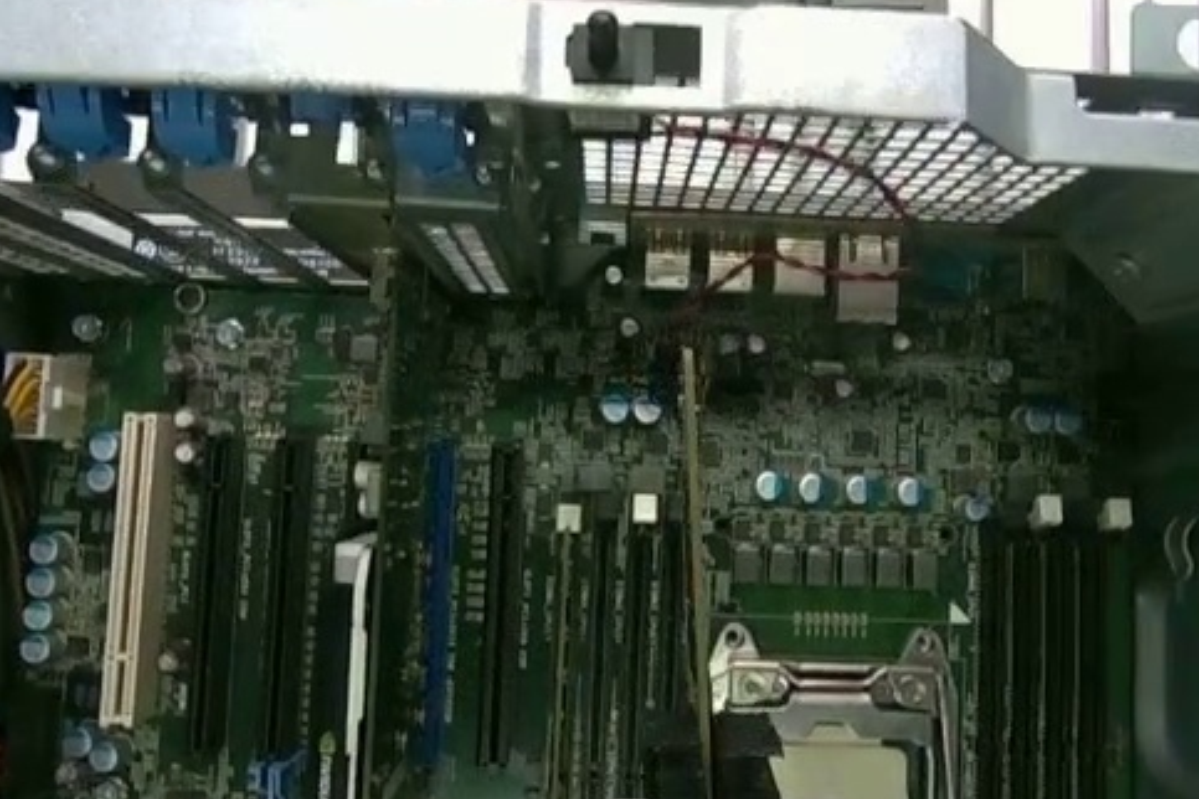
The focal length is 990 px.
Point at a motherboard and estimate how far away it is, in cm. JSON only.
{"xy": [373, 549], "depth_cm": 22.2}
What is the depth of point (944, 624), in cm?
28.9
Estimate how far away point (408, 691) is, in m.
0.242
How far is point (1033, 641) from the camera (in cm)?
28.7
